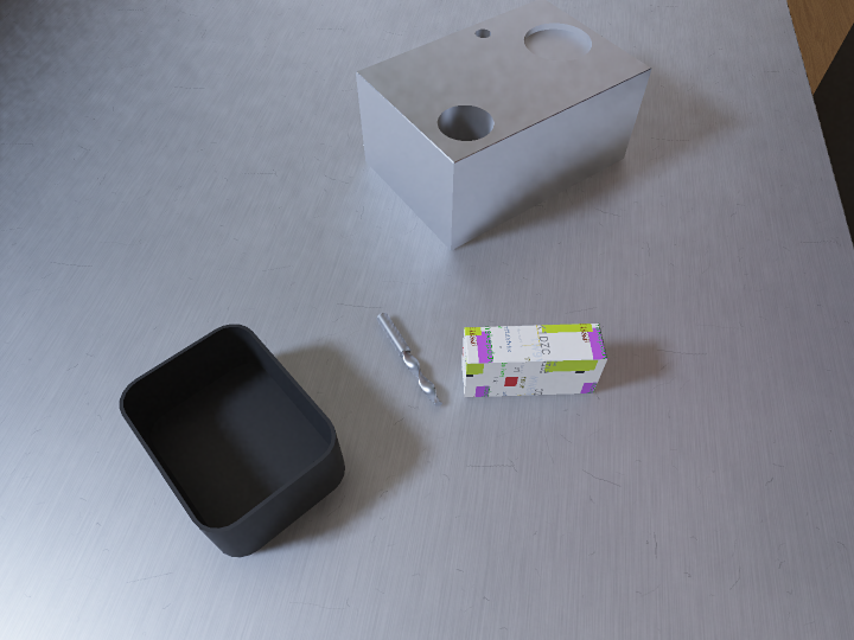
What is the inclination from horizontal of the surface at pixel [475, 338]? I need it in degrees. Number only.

0

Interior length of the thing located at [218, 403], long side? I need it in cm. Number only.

9.5

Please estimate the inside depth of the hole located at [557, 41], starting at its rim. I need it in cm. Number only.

0.5

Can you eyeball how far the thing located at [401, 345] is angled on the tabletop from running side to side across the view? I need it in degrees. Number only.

60

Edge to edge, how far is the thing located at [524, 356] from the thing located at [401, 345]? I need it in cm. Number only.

1.3

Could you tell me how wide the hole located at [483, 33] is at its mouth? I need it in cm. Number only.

1.1

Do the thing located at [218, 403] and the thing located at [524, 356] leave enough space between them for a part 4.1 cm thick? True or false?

True.

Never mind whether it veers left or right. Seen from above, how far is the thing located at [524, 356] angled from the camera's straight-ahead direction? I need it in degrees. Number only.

89

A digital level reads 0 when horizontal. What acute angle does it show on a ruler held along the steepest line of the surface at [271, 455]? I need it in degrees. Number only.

0

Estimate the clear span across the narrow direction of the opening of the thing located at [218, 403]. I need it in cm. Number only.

7.2

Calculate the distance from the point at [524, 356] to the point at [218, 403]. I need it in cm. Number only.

17.3

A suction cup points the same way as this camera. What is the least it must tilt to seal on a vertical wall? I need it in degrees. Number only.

55

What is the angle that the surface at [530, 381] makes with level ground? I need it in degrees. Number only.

90

